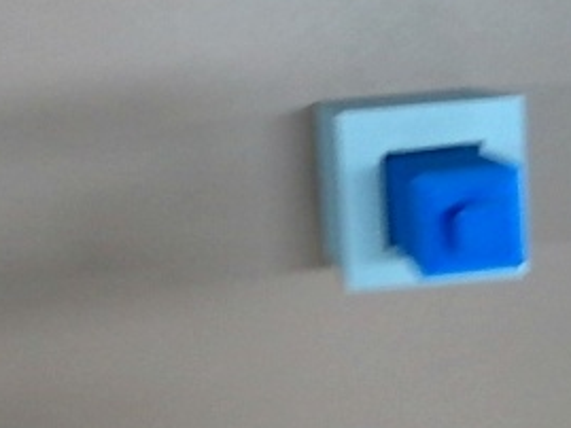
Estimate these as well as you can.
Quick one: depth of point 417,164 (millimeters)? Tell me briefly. In this image, the depth of point 417,164 is roughly 396mm.
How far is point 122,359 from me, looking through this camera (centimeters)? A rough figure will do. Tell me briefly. Along the camera's viewing axis, point 122,359 is 50cm out.
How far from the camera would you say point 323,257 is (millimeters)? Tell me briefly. Point 323,257 lies at roughly 498mm from the camera.
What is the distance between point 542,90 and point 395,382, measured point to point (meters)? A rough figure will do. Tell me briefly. Straight-line distance, point 542,90 to point 395,382: 0.20m.
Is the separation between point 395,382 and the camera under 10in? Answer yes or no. No.
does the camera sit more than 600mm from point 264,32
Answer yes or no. No.
